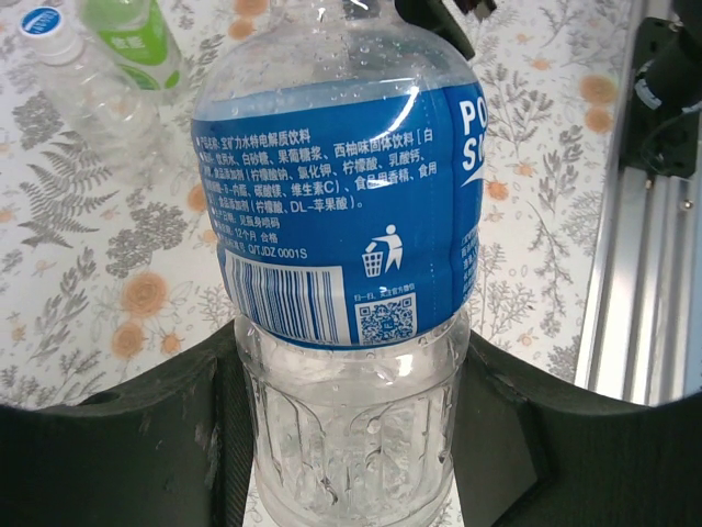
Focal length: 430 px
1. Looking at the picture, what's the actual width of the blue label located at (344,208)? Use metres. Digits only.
0.053
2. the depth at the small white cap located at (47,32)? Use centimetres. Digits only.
27.6
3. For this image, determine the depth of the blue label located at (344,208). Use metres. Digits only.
0.071
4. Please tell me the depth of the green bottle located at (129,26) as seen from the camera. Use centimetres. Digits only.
36.2
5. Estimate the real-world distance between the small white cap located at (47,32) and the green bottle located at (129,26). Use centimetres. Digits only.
10.0
